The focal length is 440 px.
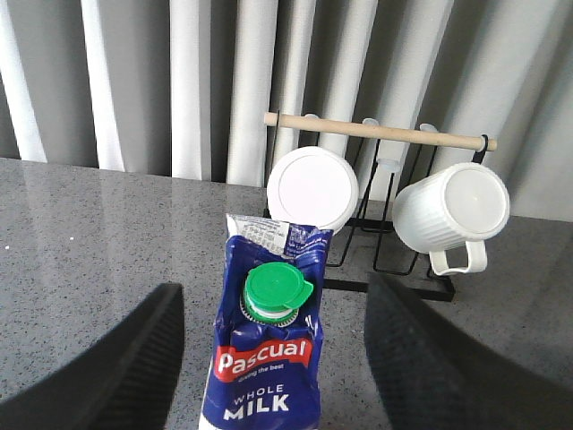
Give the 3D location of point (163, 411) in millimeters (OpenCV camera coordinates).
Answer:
(-26, 46, 94)

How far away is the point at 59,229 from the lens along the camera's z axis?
0.530 metres

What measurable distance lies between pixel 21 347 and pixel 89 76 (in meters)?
0.347

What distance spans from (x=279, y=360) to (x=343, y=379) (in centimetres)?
20.9

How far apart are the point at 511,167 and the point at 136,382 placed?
2.358 ft

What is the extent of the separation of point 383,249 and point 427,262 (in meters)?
0.055

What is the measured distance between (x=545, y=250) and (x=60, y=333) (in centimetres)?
61.3

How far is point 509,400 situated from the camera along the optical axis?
6.4 cm

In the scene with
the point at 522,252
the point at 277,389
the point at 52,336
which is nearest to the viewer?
the point at 277,389

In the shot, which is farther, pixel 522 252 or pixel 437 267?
pixel 522 252

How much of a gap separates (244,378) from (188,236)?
35.0cm

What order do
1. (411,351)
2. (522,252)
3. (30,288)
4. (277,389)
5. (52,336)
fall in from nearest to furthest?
(411,351) → (277,389) → (52,336) → (30,288) → (522,252)

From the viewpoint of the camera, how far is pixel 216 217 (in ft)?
1.932

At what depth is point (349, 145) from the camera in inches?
24.53

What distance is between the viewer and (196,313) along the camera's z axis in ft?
1.468

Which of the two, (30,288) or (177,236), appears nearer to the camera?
(30,288)

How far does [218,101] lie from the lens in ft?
1.996

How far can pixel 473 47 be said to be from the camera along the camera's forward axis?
1.875ft

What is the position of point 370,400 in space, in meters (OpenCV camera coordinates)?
(0.073, 0.181, 0.390)

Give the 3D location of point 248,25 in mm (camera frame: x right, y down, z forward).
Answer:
(-45, -199, 517)

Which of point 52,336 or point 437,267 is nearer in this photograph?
point 52,336

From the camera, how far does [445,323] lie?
0.087 meters

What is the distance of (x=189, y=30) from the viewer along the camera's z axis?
537 mm
